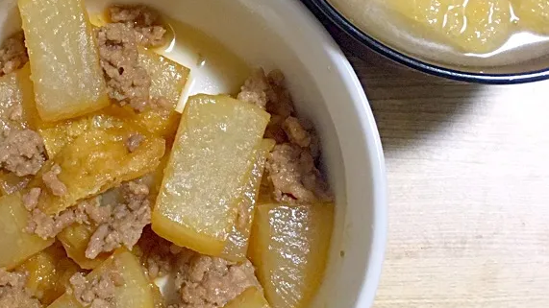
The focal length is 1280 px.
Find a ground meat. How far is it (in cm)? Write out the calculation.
Pixel: (126, 53)
Endpoints: (126, 106), (131, 5)
Size in pixels = sqrt((131 - 126)^2 + (106 - 5)^2) = 101 px
True size: about 3.0 cm
Depth = focal length * true size / size in pixels = 1280 * 3.0 / 101 = 38.0 cm
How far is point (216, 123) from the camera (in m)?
0.352
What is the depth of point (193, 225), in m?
0.345
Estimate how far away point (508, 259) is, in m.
0.382
